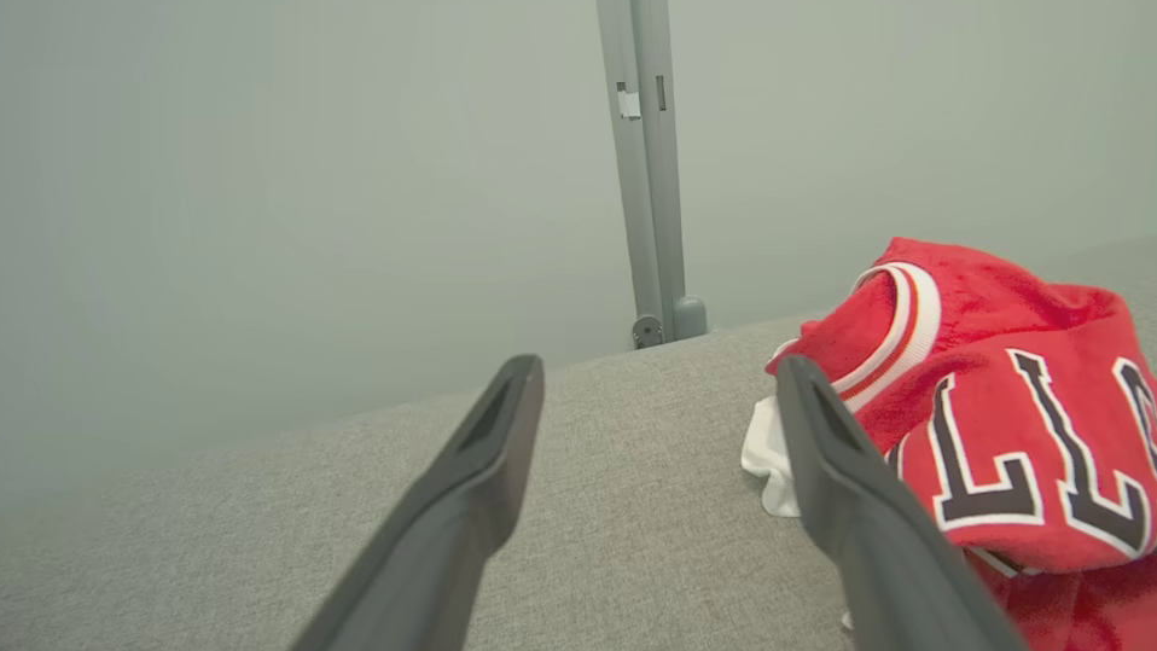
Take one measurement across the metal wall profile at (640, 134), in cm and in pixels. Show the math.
Real size ≈ 6.9 cm
Endpoints: (613, 137), (675, 131)
Size in pixels = √((675 − 613)² + (137 − 131)²) = 62 px
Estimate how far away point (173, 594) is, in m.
0.257
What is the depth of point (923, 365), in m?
0.200
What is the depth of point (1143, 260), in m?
0.462
